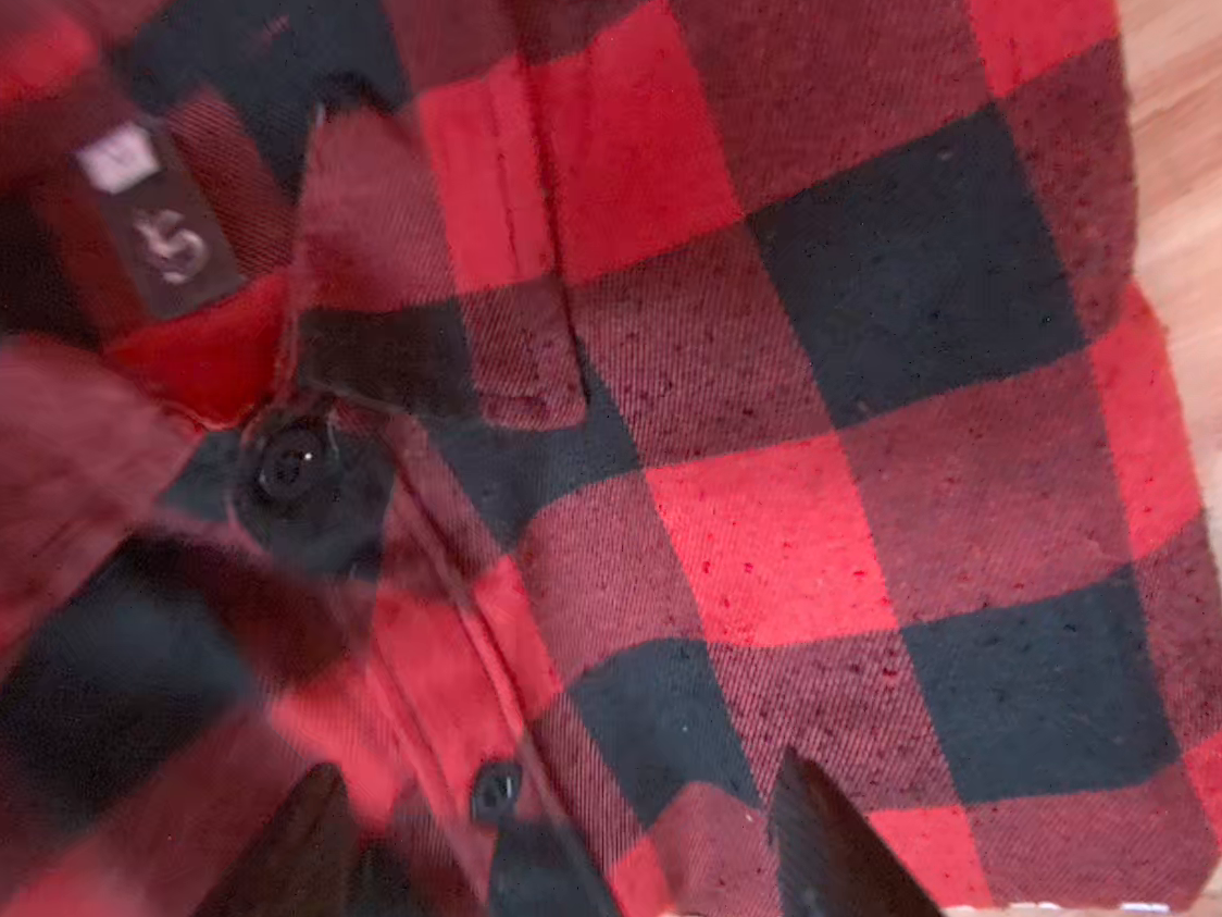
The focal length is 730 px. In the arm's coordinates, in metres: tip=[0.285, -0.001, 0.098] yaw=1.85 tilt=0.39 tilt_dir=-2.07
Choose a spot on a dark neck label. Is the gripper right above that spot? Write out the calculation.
Dark neck label: pixel (158, 228)
Spot straight below the gripper: (656, 585)
Offset right in the image ≈ -0.119 m
Offset up in the image ≈ 0.070 m
Image right, in the arm's axes = (cos(yaw), sin(yaw)) = (cos(1.85), sin(1.85)) = (-0.276, 0.961)
Image up, in the arm's axes = (-sin(yaw), cos(yaw)) = (-0.961, -0.276)
Move = offset right · image right + offset up · image up = -0.119 · (-0.276, 0.961) + 0.070 · (-0.961, -0.276) = (-0.034, -0.134) m
Goal = tip + move = (0.285, -0.001) + (-0.034, -0.134) = (0.251, -0.135) m
Distance to move = √((-0.034)² + (-0.134)²) = 0.138 m
Lined up (within 0.02 m)? 0.138 ≥ 0.02, so no
